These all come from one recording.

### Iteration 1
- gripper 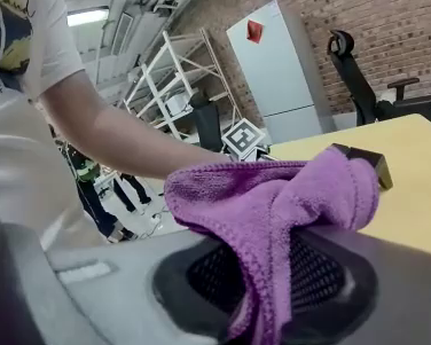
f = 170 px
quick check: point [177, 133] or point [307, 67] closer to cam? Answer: Point [307, 67].
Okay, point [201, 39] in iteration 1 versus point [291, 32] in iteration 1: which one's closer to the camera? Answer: Point [291, 32] in iteration 1.
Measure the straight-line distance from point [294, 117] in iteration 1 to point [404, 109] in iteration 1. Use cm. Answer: 73.3 cm.

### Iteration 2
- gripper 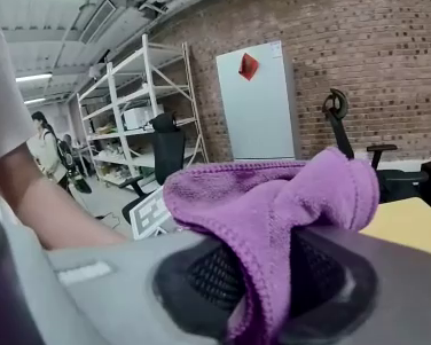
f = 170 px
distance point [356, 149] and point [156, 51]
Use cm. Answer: 206.5 cm.
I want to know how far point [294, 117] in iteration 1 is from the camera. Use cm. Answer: 109.3 cm.

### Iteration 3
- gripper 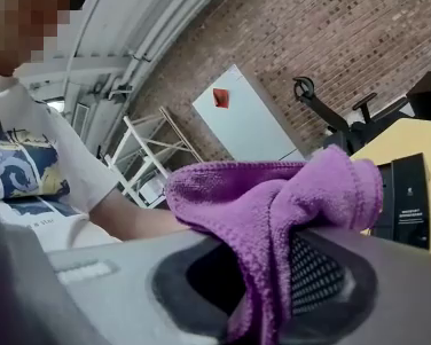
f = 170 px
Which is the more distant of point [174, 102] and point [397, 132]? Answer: Point [174, 102].

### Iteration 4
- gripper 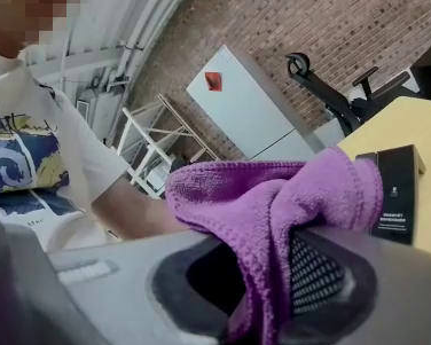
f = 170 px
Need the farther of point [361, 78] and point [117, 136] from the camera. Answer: Point [117, 136].
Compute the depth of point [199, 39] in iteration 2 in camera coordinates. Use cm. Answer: 156.7 cm.
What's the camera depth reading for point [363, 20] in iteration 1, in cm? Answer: 65.5 cm.
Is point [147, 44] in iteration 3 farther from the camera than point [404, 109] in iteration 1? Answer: Yes.
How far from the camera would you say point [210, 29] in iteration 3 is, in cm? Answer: 140.5 cm.
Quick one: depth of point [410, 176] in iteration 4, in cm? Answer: 15.0 cm.
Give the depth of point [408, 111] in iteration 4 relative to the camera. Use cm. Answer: 27.5 cm.
